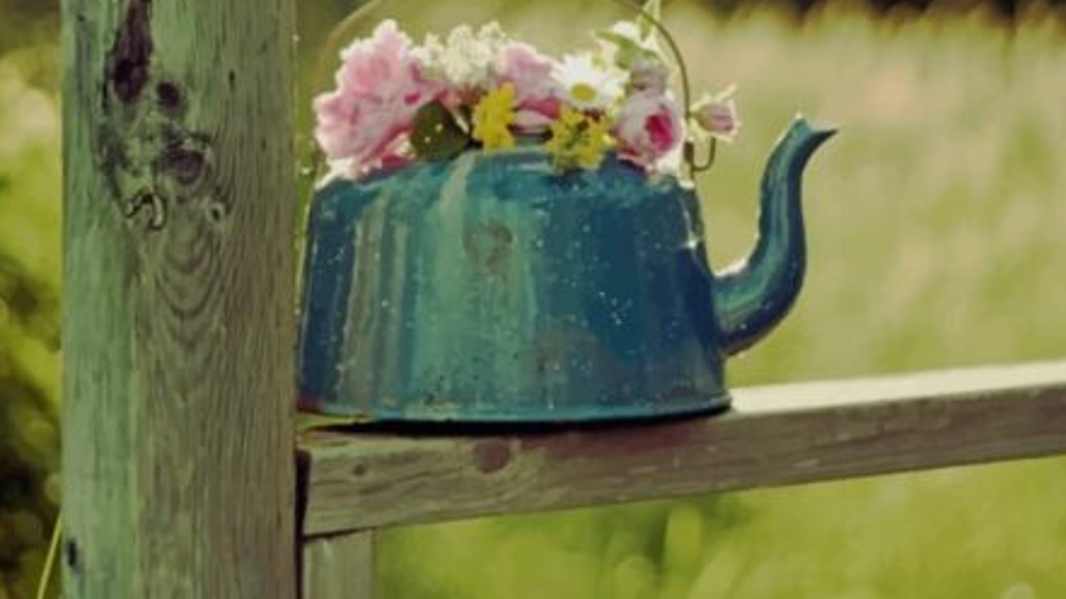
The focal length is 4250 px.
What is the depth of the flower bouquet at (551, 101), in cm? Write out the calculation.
Endpoints: (316, 96), (733, 88)
Real size ≈ 20.2 cm
Apparent size = √((733 - 316)² + (96 - 88)²) = 417 px
Distance = focal length × real size / apparent size = 4250 × 20.2 / 417 = 205.9 cm
